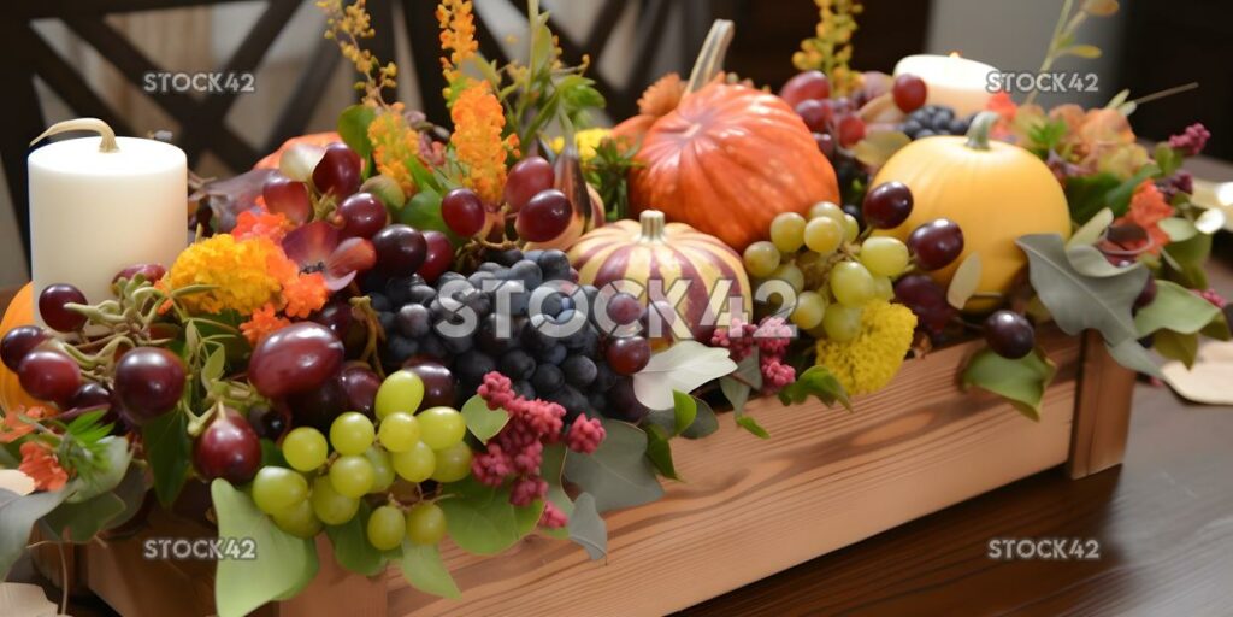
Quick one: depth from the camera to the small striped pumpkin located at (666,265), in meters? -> About 1.054 meters
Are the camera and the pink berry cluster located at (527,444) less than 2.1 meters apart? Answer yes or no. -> Yes
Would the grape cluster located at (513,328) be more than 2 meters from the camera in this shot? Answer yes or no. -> No
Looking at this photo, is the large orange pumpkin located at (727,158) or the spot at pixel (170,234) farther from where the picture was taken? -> The large orange pumpkin located at (727,158)
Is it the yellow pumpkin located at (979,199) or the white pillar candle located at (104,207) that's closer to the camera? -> The white pillar candle
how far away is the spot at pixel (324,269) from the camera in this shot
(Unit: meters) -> About 0.937 meters
